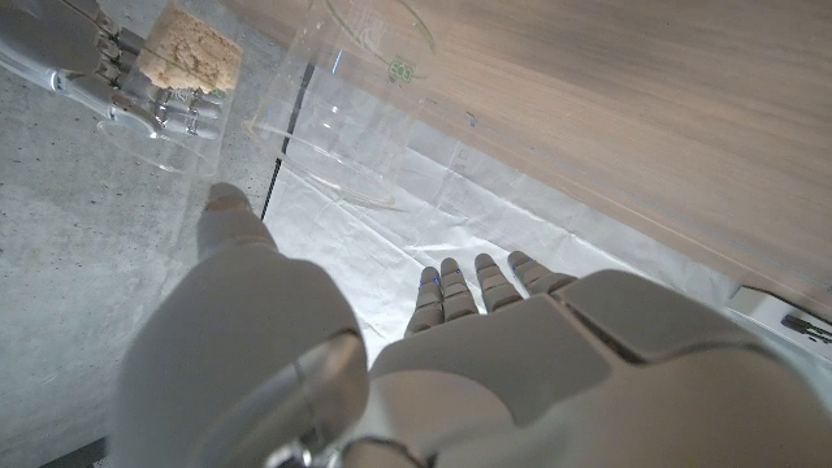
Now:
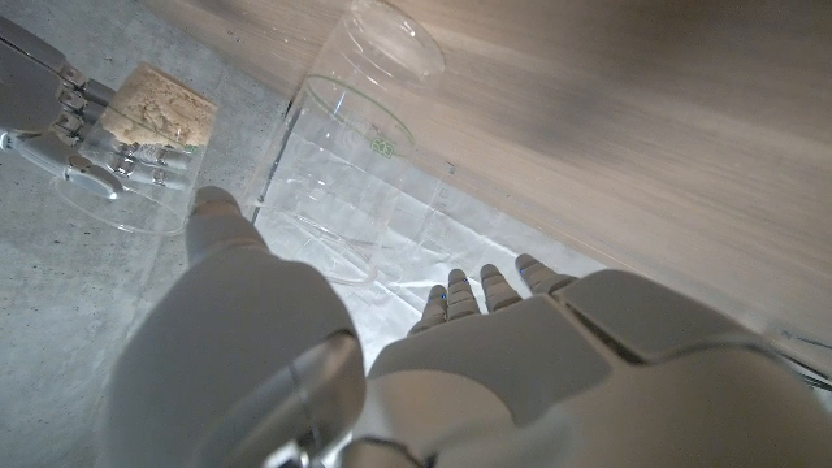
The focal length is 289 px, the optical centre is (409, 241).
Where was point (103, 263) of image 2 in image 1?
[135, 223]
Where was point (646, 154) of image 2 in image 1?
[698, 47]
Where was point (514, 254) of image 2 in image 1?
[533, 218]
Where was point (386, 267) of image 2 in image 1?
[403, 230]
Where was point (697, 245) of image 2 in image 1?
[743, 177]
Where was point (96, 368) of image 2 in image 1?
[136, 322]
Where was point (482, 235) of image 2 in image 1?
[502, 198]
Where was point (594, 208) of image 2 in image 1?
[627, 146]
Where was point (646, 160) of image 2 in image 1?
[696, 58]
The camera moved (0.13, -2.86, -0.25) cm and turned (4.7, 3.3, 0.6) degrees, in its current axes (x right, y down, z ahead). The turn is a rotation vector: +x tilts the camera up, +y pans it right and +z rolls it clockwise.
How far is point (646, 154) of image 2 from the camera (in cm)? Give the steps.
Match in image 1: (698, 47)
Lens distortion: small, but non-square pixels can throw off triangulation
Depth by eye ≈ 14.0 cm
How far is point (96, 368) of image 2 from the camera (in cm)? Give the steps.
Match in image 1: (136, 322)
Lens distortion: small, but non-square pixels can throw off triangulation
Depth by eye ≈ 96.3 cm
